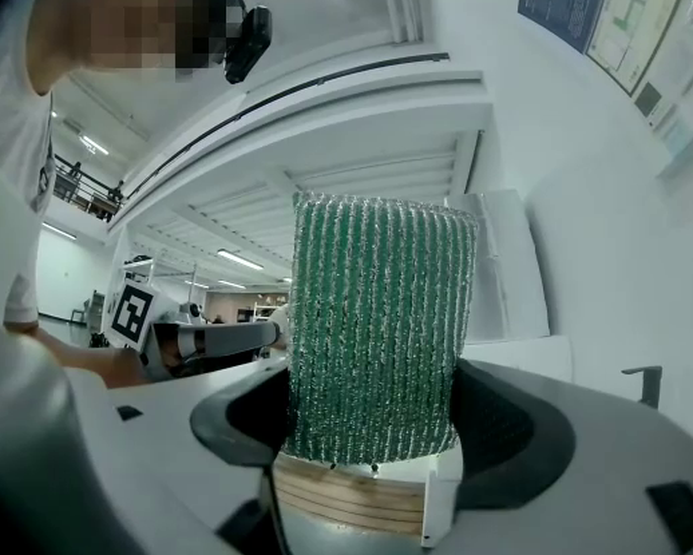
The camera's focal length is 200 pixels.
> Depth reading at the sponge? Write "null" for anything that's not in the picture.
Approx. 9.4 centimetres
